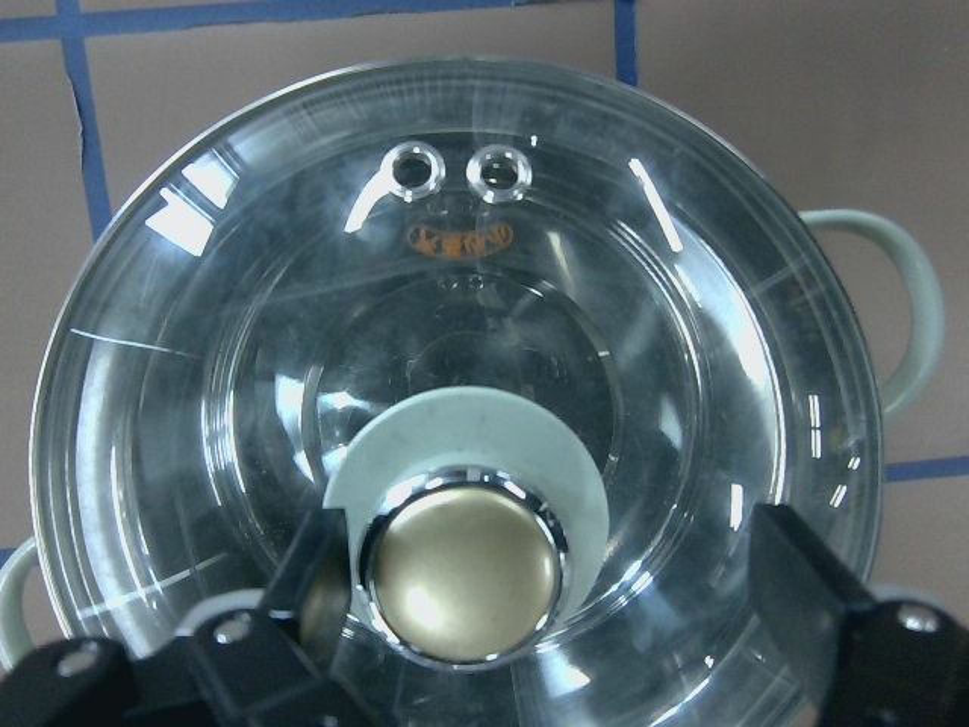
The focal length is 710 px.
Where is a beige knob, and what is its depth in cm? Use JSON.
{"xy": [465, 567], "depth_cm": 14.2}
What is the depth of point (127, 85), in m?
0.31
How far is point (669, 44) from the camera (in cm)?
31.5
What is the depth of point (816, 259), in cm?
18.8
